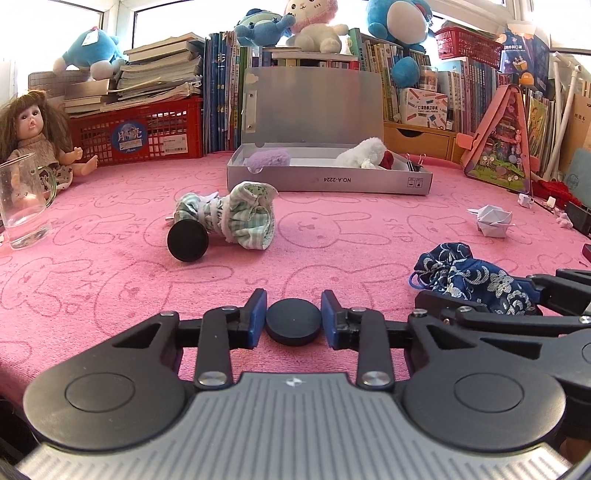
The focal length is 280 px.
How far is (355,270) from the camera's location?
0.21 m

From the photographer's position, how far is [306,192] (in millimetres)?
365

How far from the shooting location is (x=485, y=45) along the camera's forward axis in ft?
1.72

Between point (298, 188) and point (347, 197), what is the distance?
0.217ft

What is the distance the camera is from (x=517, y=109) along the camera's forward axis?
1.361ft

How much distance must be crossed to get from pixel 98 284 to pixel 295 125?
1.684 feet

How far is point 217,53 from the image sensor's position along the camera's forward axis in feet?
1.66

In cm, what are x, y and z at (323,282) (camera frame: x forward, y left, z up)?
(19.6, -2.0, -3.6)

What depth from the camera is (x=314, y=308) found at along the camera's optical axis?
0.491ft

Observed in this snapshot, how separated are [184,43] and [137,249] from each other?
0.49 meters

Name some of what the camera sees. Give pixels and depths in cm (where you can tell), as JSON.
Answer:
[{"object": "flat black round disc", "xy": [293, 322], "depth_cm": 14.2}, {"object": "purple fluffy ball", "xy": [268, 160]}, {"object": "pink bunny-print cloth", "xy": [332, 240], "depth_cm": 25.2}, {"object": "white plush toy", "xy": [360, 153], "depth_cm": 41.7}, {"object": "open grey cardboard box", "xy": [329, 181], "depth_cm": 36.5}]

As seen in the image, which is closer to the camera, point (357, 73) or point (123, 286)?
point (123, 286)

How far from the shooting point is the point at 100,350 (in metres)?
0.06

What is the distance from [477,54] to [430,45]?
0.16 m

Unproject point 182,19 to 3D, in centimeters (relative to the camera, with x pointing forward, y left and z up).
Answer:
(63.1, 36.2, 68.2)

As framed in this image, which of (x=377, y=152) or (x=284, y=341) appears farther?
(x=377, y=152)

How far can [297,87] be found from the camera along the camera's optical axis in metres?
0.56

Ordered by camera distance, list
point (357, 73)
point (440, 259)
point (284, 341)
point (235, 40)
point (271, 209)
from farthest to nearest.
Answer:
point (357, 73), point (235, 40), point (271, 209), point (440, 259), point (284, 341)
